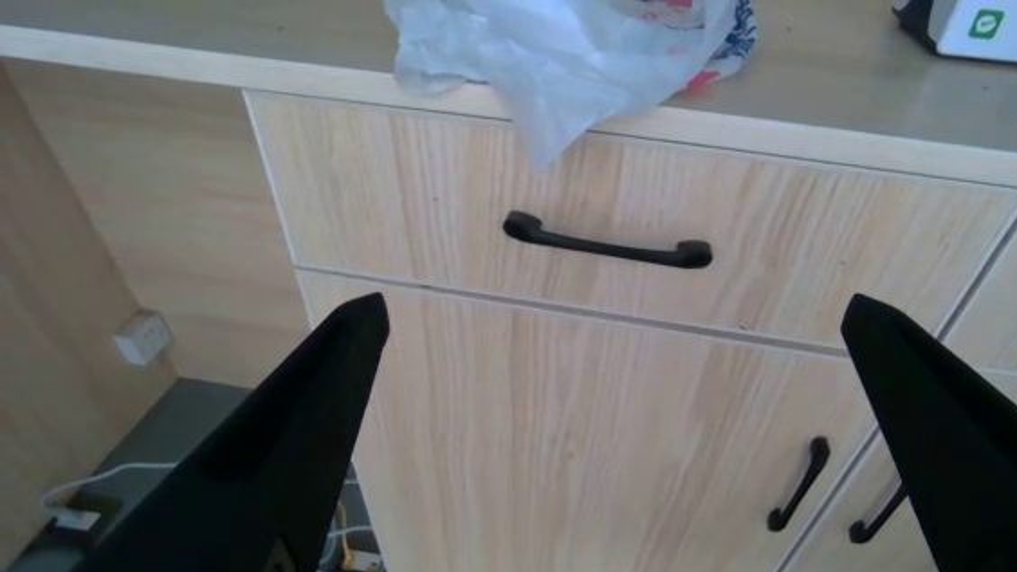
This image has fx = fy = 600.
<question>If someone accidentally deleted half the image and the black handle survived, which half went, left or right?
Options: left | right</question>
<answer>left</answer>
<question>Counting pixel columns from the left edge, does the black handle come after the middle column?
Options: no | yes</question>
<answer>yes</answer>
